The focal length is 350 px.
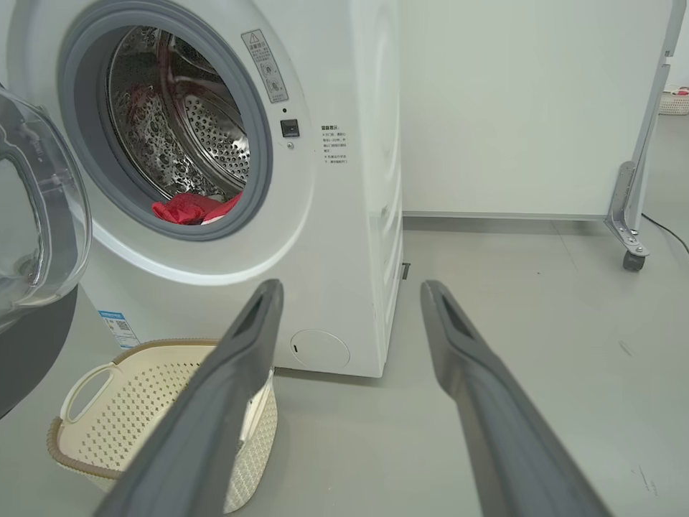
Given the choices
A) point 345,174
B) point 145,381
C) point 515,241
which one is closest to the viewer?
point 345,174

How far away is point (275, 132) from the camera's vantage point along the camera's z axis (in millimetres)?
446

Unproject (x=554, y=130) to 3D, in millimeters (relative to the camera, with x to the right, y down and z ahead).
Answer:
(528, -323, 911)

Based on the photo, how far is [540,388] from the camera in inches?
22.30

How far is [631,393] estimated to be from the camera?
53.6cm

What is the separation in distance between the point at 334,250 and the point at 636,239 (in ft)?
2.662

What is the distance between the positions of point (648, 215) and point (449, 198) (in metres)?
0.575

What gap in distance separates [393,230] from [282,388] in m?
0.368

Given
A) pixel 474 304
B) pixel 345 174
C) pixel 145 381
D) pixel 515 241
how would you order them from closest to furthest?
pixel 345 174 → pixel 145 381 → pixel 474 304 → pixel 515 241

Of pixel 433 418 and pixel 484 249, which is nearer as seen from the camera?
pixel 433 418

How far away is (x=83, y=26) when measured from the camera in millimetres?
411

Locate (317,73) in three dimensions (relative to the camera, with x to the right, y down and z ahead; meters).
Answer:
(-0.029, -0.197, 0.389)

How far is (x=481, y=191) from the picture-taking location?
3.342ft

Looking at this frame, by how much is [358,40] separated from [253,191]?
0.221 meters

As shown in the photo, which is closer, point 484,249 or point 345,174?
point 345,174

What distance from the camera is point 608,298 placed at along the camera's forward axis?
750 mm

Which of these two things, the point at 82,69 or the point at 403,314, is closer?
the point at 82,69

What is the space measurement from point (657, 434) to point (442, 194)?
741mm

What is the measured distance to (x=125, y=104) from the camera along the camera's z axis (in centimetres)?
53.9

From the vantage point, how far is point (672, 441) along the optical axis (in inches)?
18.01

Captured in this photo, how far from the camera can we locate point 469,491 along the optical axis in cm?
43.6

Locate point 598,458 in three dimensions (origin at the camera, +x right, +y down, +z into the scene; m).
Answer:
(0.345, 0.270, 0.451)

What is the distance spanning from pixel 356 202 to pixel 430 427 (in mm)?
360
